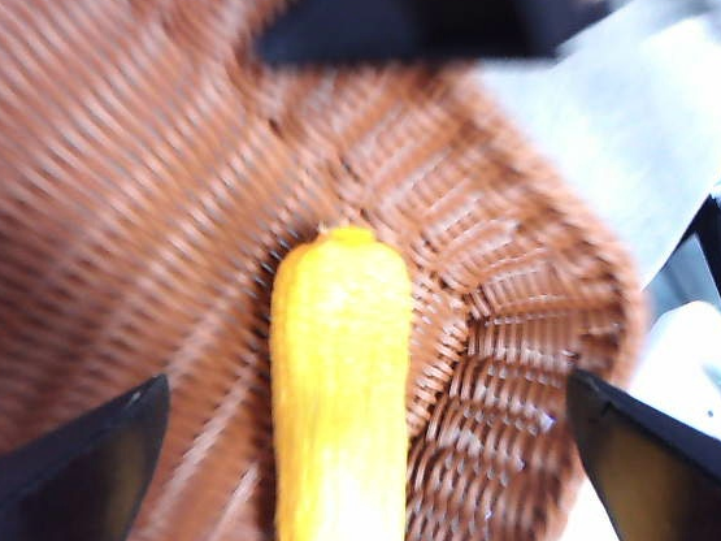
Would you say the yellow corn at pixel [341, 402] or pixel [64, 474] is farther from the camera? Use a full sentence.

Depth comparison of the yellow corn at pixel [341, 402] and pixel [64, 474]: the farther is the yellow corn at pixel [341, 402].

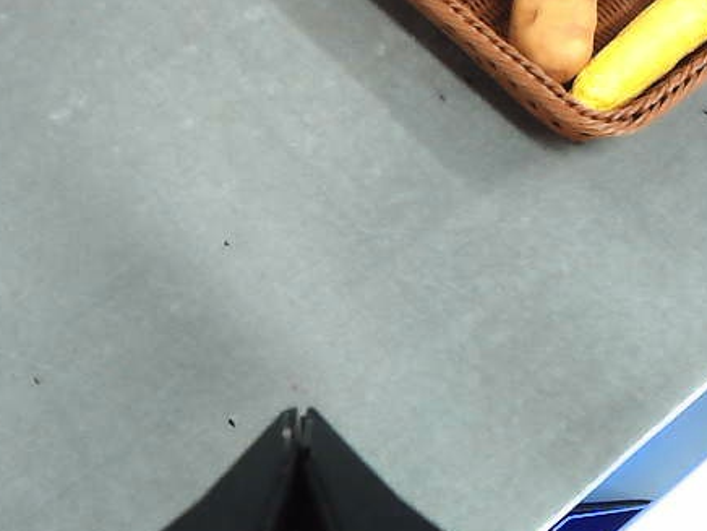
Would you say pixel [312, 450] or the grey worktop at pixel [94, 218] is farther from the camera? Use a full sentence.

Depth comparison of pixel [312, 450] and the grey worktop at pixel [94, 218]: the farther is the grey worktop at pixel [94, 218].

